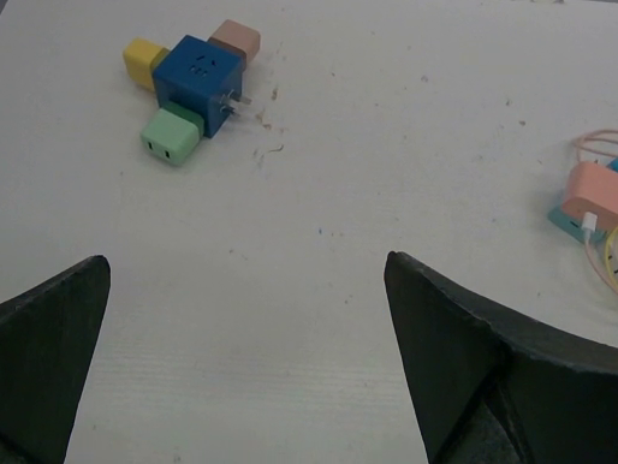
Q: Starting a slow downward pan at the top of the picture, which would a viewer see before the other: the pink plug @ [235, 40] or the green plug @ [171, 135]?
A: the pink plug
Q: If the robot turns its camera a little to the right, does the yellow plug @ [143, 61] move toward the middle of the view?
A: no
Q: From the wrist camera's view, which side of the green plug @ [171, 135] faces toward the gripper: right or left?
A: right
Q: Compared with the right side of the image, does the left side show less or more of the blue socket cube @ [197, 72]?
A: more
